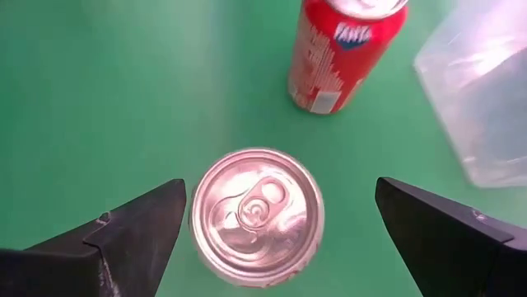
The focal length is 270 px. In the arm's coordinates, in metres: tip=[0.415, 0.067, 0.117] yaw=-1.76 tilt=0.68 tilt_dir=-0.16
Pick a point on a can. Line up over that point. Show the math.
Can: pixel (257, 215)
Where the gripper would land: (286, 199)
Gap right in the image ≈ -0.013 m
Gap up in the image ≈ -0.007 m
Image right, in the arm's axes = (cos(yaw), sin(yaw)) = (cos(-1.76), sin(-1.76)) = (-0.188, -0.982)
Image up, in the arm's axes = (-sin(yaw), cos(yaw)) = (0.982, -0.188)
Move = gap right × image right + gap up × image up = -0.013 × (-0.188, -0.982) + (-0.007) × (0.982, -0.188) = (-0.004, 0.014) m
Goal = tip + move = (0.415, 0.067) + (-0.004, 0.014) = (0.411, 0.081) m
Distance to move = √((-0.004)² + 0.014²) = 0.015 m
Already lined up (within 0.02 m)? 0.015 < 0.02, so yes
